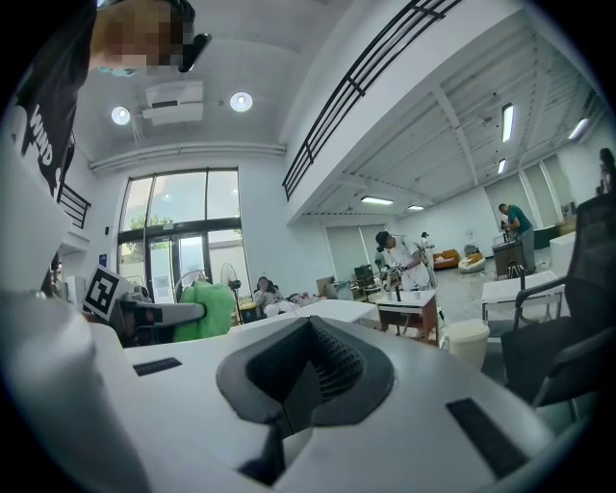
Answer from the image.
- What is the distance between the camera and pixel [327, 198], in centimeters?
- 358.5 cm
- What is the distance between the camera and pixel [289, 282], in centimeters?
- 368.5 cm
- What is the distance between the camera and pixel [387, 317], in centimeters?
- 166.8 cm
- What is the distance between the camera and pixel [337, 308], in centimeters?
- 102.2 cm
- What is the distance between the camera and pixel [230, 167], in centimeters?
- 395.6 cm
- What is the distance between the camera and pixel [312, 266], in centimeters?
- 408.2 cm
